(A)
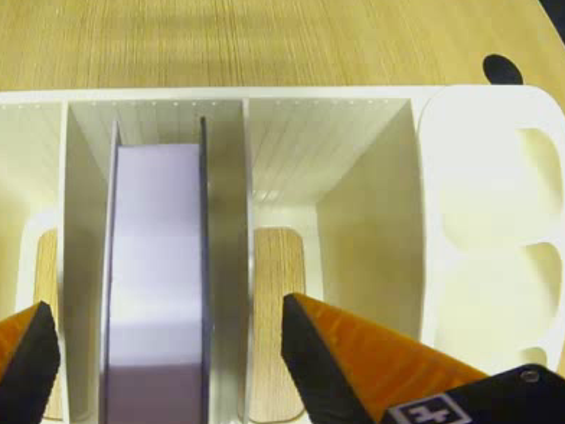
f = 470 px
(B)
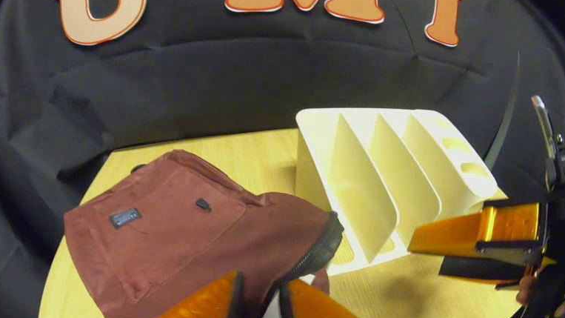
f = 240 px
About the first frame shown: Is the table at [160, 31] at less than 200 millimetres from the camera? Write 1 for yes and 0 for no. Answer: 0
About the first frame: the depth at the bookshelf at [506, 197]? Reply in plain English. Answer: The estimated depth of the bookshelf at [506, 197] from the camera is 235 millimetres.
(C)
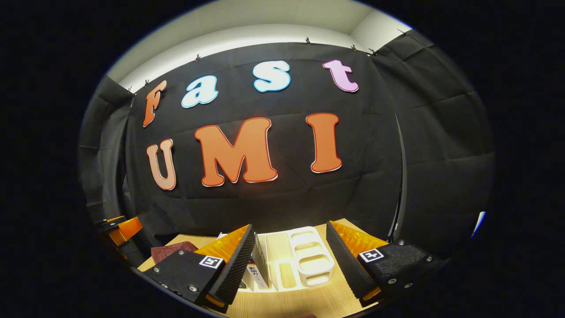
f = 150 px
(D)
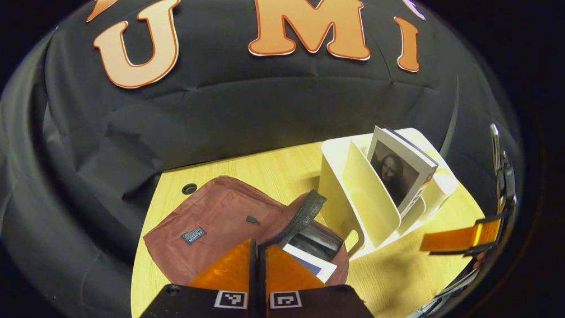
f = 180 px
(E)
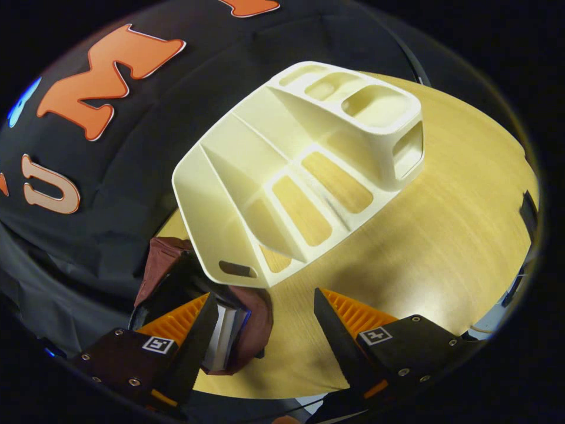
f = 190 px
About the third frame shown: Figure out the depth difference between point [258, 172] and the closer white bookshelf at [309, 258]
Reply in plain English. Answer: Seen from the camera, point [258, 172] lies further off than the white bookshelf at [309, 258] by about 276 millimetres.
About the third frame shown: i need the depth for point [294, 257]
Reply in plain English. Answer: The depth at point [294, 257] is 335 millimetres.
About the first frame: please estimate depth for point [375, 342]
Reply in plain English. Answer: Looking through the camera, point [375, 342] is about 125 millimetres away.
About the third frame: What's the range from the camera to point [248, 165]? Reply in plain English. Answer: Point [248, 165] sits 597 millimetres from the camera.
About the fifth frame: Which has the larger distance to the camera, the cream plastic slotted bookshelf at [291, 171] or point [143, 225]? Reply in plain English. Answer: Of the cream plastic slotted bookshelf at [291, 171] and point [143, 225], the one sitting further away is point [143, 225].
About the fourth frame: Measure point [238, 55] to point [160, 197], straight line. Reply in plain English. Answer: The direct distance between point [238, 55] and point [160, 197] works out to 556 millimetres.
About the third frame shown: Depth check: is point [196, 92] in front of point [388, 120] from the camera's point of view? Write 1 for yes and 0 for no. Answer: 1
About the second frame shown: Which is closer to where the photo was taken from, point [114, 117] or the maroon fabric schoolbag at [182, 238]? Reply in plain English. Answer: Of point [114, 117] and the maroon fabric schoolbag at [182, 238], the camera is closer to the maroon fabric schoolbag at [182, 238].
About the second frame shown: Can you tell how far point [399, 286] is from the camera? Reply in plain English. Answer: From the lens, point [399, 286] is about 291 millimetres away.
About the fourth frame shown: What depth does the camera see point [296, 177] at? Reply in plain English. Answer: Measured from the camera, point [296, 177] is 574 millimetres away.
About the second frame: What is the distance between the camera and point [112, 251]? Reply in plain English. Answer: Measured from the camera, point [112, 251] is 260 millimetres away.
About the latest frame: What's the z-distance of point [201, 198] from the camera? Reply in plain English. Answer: Relative to the camera, point [201, 198] sits at a depth of 320 millimetres.
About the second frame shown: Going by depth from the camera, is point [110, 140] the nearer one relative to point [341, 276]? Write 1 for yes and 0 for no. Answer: 0
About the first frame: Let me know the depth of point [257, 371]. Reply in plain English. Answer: From the lens, point [257, 371] is about 328 millimetres away.
